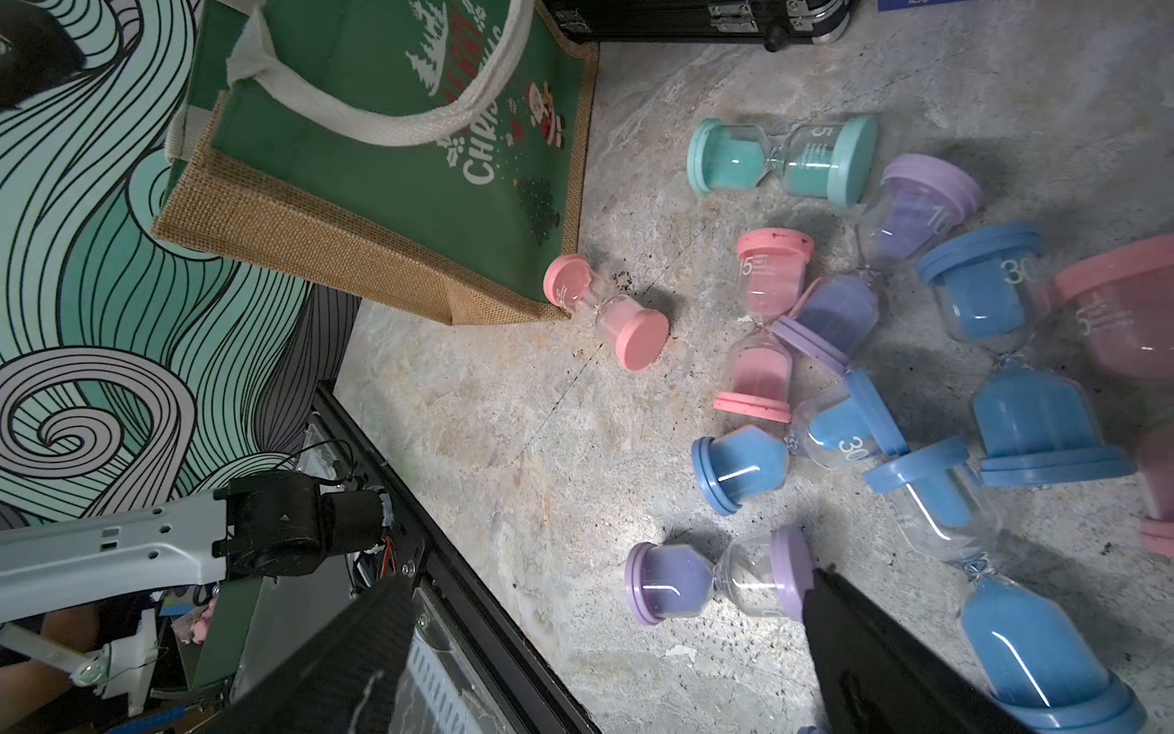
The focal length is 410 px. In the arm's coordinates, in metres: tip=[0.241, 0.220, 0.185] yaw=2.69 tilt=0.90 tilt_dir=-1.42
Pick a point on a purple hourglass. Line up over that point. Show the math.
Purple hourglass: at (717, 582)
Where the gripper would land: (773, 527)
Gap right in the image ≈ -0.036 m
Gap up in the image ≈ -0.032 m
Image right, in the arm's axes = (cos(yaw), sin(yaw)) = (cos(2.69), sin(2.69)) = (-0.900, 0.436)
Image up, in the arm's axes = (-sin(yaw), cos(yaw)) = (-0.436, -0.900)
Move = gap right * image right + gap up * image up = -0.036 * (-0.900, 0.436) + (-0.032) * (-0.436, -0.900) = (0.046, 0.013) m
Goal = tip + move = (0.241, 0.220) + (0.046, 0.013) = (0.287, 0.233) m
Distance to move = sqrt(0.046^2 + 0.013^2) = 0.048 m
Already lined up (within 0.02 m)? 0.048 >= 0.02, so no
